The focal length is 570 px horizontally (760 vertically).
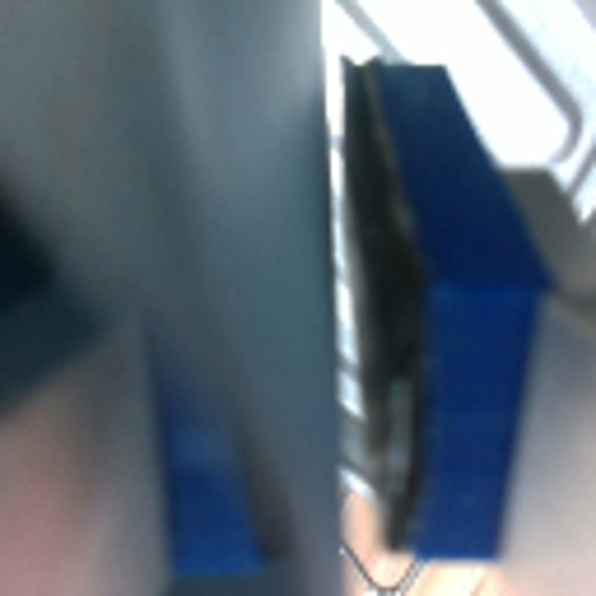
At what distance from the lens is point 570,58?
26.2 centimetres

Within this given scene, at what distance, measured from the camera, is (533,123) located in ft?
0.884

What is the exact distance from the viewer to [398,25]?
0.246 meters

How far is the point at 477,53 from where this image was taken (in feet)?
0.840

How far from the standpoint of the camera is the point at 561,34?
258 millimetres

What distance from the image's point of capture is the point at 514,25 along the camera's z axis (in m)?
0.255

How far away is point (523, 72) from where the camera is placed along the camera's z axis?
262mm

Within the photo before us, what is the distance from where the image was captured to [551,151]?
274mm

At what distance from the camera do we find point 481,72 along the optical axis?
259 millimetres
